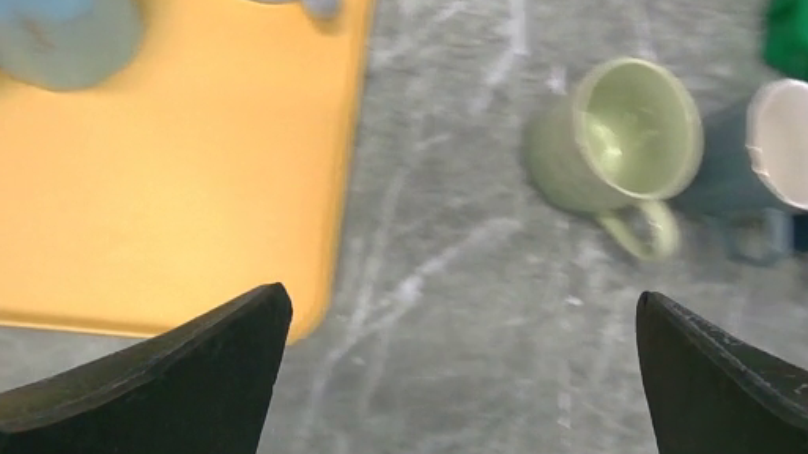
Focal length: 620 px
[request] What is the distance between the camera and the white mug @ (799, 144)?
a. 188 mm b. 411 mm
[reply] b
[request] Estimate the camera's range to the yellow tray @ (156, 178).
a. 1023 mm b. 354 mm c. 1740 mm d. 602 mm
[reply] b
[request] How far left or right should I steer the arm to line up with the green mug @ (613, 139)?
a. right 99 mm b. left 99 mm
[reply] a
[request] Tell me how much farther the gripper must advance to line up with the green mug @ (613, 139).
a. 1137 mm b. 266 mm c. 2352 mm d. 550 mm
[reply] b
[request] does the tool need to go right to center on the white mug @ (799, 144)
a. Yes b. No
[reply] a
[request] Work out how far left or right the yellow tray @ (156, 178) is from the claw.
a. left 186 mm b. right 186 mm
[reply] a
